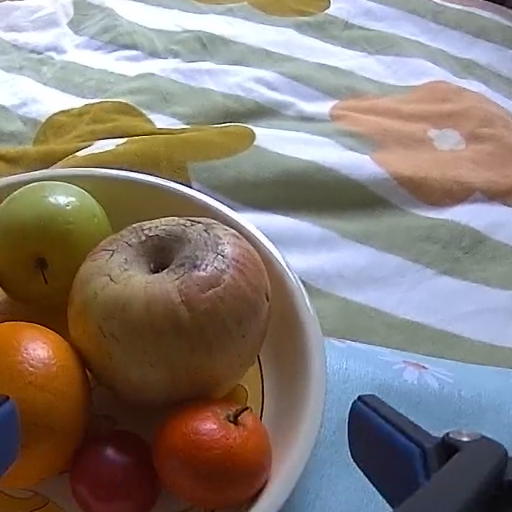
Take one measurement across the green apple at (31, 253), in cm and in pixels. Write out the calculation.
True size ≈ 5.3 cm
Edge pixels: (6, 291), (76, 186)
Size in the image = √((76 - 6)² + (291 - 186)²) = 126 px
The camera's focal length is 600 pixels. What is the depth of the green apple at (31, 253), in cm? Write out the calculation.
Distance from the camera = focal length · true size / size in the image = 600 · 5.3 / 126 = 25.2 cm
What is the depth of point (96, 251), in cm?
21.8
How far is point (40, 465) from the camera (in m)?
0.184
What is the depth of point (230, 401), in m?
0.200
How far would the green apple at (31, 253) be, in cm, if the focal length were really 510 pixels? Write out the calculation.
Distance from the camera = focal length · true size / size in the image = 510 · 5.3 / 126 = 21.5 cm
